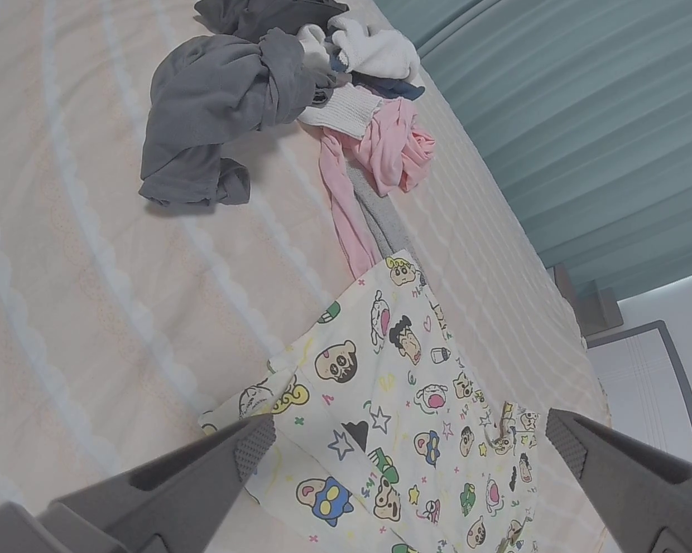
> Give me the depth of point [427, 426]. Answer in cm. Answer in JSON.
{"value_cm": 31.6}
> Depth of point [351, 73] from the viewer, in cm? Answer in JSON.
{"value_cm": 42.4}
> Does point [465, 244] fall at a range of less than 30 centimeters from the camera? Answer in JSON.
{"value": false}
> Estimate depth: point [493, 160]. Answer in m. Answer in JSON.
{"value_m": 1.241}
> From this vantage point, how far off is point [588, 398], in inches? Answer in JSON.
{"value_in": 24.6}
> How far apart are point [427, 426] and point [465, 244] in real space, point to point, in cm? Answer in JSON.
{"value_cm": 41.3}
